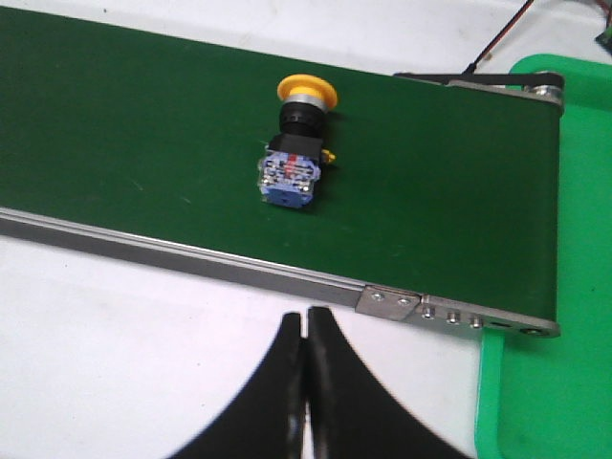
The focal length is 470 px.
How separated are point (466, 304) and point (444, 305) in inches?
0.50

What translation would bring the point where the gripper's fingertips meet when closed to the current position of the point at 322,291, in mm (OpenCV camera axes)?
(10, 15, 190)

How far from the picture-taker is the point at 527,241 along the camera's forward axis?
0.289 meters

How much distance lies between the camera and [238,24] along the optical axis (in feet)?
1.417

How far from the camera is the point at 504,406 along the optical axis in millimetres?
316

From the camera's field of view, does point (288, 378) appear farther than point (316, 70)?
No

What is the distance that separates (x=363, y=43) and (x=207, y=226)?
0.789ft

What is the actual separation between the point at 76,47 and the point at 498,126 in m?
0.297

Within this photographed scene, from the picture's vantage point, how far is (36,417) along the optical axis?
0.313 metres

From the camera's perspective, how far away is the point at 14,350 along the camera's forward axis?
328 millimetres

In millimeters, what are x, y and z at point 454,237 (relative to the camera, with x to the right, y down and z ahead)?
(93, 12, 290)

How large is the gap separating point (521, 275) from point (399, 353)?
0.100m

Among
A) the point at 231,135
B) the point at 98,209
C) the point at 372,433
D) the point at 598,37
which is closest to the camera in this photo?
the point at 372,433

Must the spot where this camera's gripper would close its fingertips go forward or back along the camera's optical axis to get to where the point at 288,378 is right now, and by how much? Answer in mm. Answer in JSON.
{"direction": "back", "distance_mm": 35}

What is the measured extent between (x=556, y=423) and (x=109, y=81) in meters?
0.377

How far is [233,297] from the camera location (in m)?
0.345

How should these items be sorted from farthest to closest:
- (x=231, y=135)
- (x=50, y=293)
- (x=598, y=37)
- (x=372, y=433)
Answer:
(x=598, y=37) → (x=50, y=293) → (x=231, y=135) → (x=372, y=433)

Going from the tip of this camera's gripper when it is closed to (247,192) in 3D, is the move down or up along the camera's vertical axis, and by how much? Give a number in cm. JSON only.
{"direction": "up", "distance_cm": 4.8}

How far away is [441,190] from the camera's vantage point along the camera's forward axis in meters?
0.301

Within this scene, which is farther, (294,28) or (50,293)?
(294,28)

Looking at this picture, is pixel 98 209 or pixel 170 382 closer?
pixel 98 209

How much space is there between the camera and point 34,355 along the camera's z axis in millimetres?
327

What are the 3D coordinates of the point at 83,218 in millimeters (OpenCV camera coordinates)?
(-134, 0, 290)

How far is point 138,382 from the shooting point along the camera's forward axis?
0.322 m

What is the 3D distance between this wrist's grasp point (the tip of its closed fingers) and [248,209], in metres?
0.185

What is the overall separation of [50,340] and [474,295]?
0.934ft

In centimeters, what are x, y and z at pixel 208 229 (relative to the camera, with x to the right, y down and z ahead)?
(-5.8, 0.7, 28.9)
